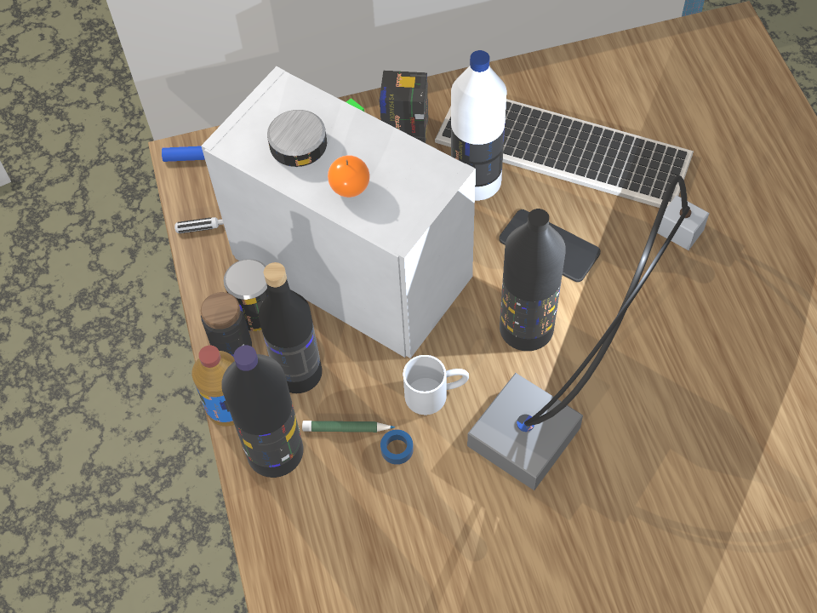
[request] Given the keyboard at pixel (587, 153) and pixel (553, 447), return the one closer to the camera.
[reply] Pixel (553, 447) is in front.
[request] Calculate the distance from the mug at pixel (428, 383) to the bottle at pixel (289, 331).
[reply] Just about 0.27 m.
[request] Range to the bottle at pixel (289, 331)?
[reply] Roughly 1.73 m.
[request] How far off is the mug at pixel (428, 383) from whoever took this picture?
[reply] Close to 1.89 m.
